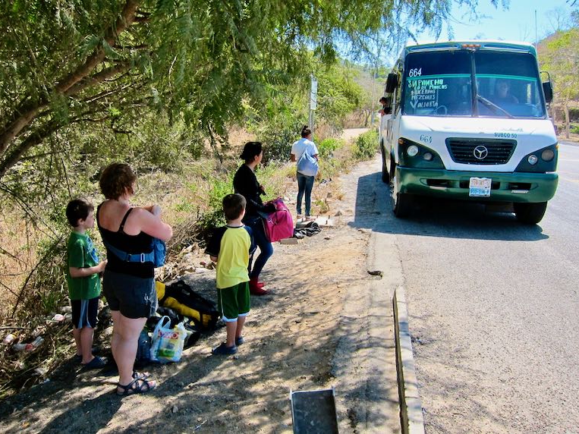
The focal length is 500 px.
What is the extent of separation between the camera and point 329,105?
2013cm

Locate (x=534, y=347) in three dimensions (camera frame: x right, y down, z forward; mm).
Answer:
(1993, 1058, 4065)

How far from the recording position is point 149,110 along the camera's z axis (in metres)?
4.93

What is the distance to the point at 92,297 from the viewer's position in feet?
12.9

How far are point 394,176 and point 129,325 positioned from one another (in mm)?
6198

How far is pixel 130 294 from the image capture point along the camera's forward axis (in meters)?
3.28

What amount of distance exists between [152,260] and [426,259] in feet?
13.2

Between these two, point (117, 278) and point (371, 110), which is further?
point (371, 110)

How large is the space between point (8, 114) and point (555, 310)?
5130 mm

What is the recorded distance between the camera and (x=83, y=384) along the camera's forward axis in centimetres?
373

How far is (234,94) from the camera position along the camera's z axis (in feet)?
8.68

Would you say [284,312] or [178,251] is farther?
[178,251]

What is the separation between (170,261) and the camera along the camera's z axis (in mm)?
6773

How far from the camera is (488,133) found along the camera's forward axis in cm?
731

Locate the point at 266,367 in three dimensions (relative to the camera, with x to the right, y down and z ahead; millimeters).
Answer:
(-177, 1173, 3882)

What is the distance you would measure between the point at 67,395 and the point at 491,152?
20.9ft

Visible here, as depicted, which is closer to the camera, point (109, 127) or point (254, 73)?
point (254, 73)

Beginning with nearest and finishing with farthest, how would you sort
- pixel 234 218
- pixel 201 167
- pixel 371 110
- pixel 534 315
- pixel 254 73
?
pixel 254 73 < pixel 234 218 < pixel 534 315 < pixel 201 167 < pixel 371 110

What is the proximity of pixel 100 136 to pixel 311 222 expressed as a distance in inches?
146

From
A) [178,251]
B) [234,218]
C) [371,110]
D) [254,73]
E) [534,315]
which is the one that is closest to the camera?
[254,73]

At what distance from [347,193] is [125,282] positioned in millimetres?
8436

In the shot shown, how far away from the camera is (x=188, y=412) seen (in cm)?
333

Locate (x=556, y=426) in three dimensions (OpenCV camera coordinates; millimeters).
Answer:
(1636, 1285, 3064)
